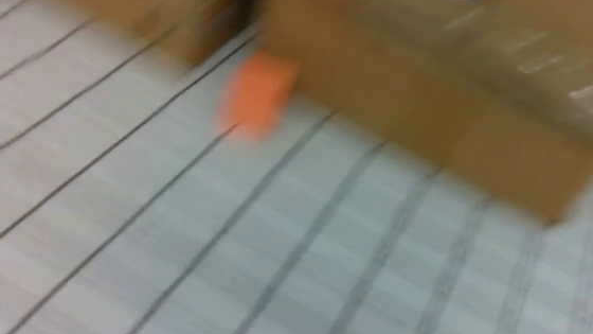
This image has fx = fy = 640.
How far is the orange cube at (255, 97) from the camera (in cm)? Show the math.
Actual size ~ 6.3 cm
Edges: (239, 133), (275, 55)
Size in the image = sqrt((275 - 239)**2 + (133 - 55)**2) = 86 px
Depth = focal length * actual size / size in the image = 640 * 6.3 / 86 = 46.9 cm
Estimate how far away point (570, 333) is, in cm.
43.5
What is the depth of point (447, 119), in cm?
46.2
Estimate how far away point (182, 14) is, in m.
0.45
